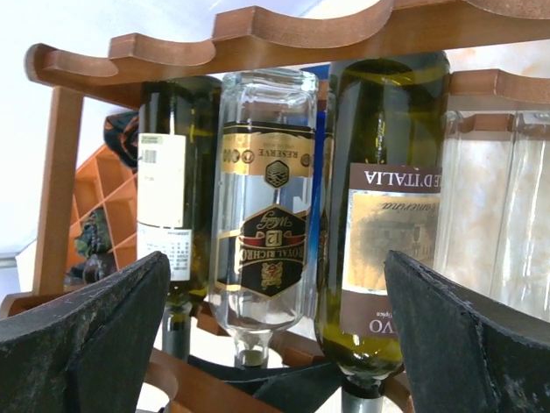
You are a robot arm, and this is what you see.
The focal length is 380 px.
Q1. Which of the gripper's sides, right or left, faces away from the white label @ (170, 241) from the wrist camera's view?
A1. Right.

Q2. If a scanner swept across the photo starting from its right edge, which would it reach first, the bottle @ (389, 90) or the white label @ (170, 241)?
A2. The bottle.

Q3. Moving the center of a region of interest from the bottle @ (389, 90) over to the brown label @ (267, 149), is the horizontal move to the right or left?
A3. Left.

